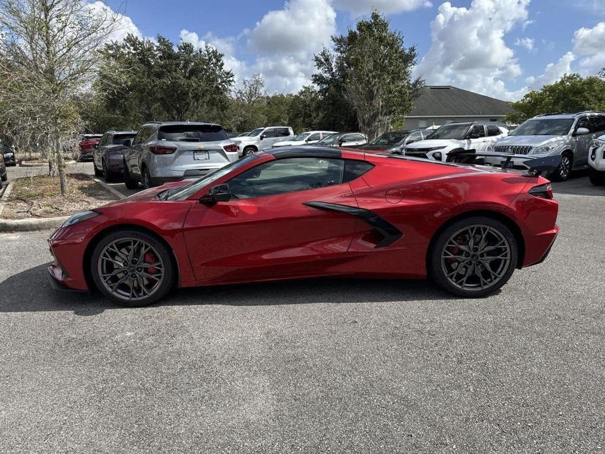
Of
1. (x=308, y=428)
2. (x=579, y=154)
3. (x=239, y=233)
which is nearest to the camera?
(x=308, y=428)

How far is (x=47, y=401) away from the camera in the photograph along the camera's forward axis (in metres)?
2.73

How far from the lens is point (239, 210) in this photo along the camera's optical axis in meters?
4.05

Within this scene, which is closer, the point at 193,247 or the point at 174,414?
the point at 174,414

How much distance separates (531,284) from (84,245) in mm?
4180

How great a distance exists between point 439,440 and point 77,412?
77.9 inches

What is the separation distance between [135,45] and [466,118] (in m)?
36.7

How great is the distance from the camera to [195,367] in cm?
309

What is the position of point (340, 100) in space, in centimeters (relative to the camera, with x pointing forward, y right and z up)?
(3744, 305, 1019)

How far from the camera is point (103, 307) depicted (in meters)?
4.16

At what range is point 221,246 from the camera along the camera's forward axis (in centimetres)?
404

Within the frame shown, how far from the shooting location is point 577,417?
2.48 m

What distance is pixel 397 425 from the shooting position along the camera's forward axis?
8.04 ft

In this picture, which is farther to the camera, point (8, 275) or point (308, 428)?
point (8, 275)

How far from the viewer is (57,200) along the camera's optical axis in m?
9.35

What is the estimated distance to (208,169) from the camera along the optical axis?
31.6ft

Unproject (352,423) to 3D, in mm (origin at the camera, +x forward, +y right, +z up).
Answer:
(2475, 268, -1046)

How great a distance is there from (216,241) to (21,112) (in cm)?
753

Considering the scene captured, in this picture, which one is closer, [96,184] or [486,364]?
[486,364]

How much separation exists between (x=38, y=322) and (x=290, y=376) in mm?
2325

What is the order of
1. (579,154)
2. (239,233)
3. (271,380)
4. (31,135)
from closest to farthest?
1. (271,380)
2. (239,233)
3. (31,135)
4. (579,154)

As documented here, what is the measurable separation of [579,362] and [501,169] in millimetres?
2186

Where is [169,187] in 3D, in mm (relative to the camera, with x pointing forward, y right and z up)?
(5070, -1455, 432)
